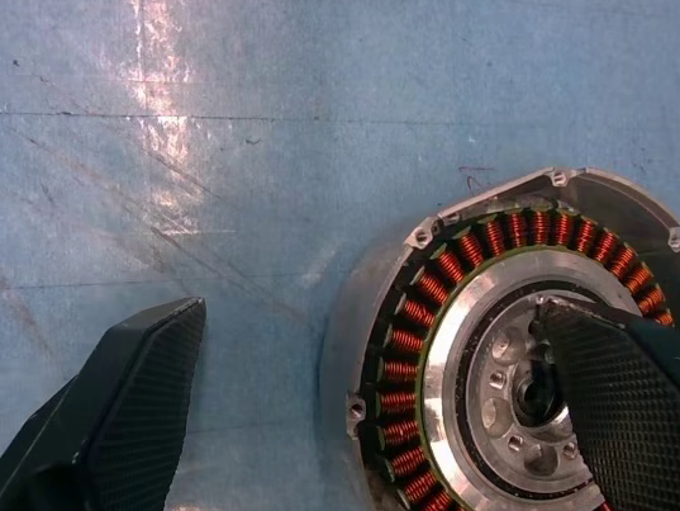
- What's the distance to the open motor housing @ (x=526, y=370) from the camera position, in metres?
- 0.111 metres
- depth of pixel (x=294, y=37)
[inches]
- 4.9 inches
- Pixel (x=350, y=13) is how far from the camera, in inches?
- 5.1 inches
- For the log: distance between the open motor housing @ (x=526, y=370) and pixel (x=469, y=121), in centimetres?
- 7.0 centimetres
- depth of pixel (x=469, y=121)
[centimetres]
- 14.1 centimetres
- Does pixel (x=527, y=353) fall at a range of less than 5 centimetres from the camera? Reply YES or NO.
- NO
